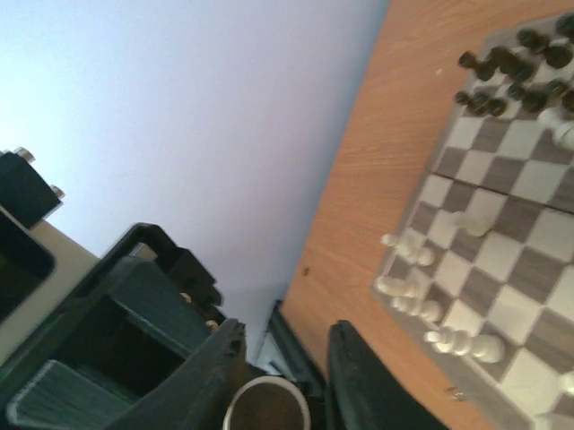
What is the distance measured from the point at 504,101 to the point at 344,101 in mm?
431

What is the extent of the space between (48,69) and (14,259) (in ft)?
1.938

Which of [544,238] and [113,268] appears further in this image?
[544,238]

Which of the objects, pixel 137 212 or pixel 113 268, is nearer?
pixel 113 268

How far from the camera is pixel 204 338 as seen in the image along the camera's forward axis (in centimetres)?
11.5

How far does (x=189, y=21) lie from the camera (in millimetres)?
607

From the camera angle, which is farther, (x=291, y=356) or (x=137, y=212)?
(x=137, y=212)

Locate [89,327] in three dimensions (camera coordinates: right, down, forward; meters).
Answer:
(-0.067, 0.039, 0.118)

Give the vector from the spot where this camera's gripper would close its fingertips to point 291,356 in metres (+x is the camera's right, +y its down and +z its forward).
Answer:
(0.006, 0.201, 0.472)

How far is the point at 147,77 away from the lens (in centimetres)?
60.2

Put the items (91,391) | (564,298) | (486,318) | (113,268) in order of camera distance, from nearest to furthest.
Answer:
(91,391)
(113,268)
(564,298)
(486,318)

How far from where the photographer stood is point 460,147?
32.3 centimetres

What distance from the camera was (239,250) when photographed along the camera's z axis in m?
0.686

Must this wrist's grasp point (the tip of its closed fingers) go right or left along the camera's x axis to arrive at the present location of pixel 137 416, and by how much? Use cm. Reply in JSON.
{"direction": "left", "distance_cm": 2.3}

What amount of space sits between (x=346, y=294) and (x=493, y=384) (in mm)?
251

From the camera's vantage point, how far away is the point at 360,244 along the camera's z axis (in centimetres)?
48.2

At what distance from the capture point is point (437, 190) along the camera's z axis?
1.097 ft

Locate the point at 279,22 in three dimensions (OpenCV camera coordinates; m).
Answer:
(-0.013, -0.352, 0.644)

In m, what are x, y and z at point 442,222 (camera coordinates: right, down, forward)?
(0.140, 0.008, 0.315)

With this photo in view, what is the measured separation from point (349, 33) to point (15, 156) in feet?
2.271

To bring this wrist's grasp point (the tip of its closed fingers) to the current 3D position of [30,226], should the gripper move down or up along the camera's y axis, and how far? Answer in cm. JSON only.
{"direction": "up", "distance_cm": 2.8}

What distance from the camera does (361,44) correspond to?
0.687m

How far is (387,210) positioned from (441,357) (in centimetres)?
20.8

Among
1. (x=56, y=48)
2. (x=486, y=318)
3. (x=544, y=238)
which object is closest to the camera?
(x=544, y=238)

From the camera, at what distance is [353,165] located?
573mm

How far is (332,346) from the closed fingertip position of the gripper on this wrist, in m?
0.012

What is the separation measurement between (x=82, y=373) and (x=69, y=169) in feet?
1.906
